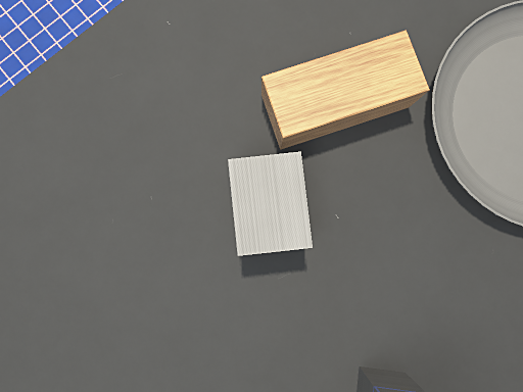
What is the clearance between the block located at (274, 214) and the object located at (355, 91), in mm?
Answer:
approx. 14mm
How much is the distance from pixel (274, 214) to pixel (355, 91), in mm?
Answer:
approx. 114mm
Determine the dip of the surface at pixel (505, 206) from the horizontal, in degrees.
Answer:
approx. 26°
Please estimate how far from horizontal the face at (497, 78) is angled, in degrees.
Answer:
approx. 0°
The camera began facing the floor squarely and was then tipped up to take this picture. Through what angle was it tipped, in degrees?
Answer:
approx. 6°
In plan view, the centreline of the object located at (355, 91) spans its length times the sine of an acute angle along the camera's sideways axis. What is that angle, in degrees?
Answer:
approx. 71°
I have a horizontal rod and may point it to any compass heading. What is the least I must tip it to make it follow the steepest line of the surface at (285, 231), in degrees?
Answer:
approx. 0°
